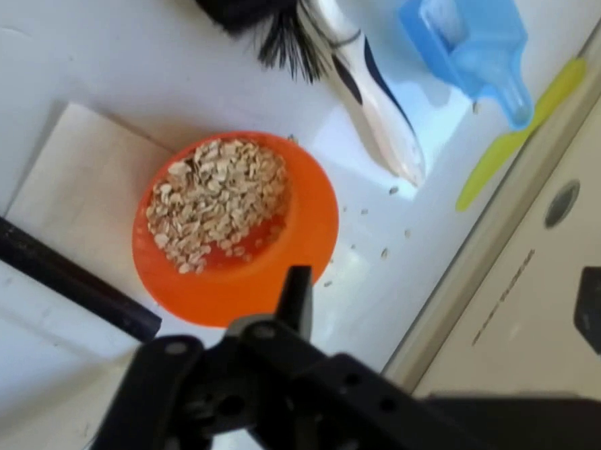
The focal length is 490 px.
Find the distance between the paper napkin at pixel column 85, row 167 and the surface at column 506, row 144. Give it in cm. A rough figure will do. Number only. 33
How long would a straight line from the orange bowl at pixel column 293, row 255 to the yellow-green utensil at pixel column 515, row 140 be? Give it in cm. A rough figure will do. Number only. 23
Is the distance from the camera to the blue scoop at pixel column 475, row 40 greater than the distance to the yellow-green utensil at pixel column 515, row 140? True or false? false
What's the z-distance of the surface at column 162, row 397 from the camera? Give it in cm. A rough figure will do. Number only. 9
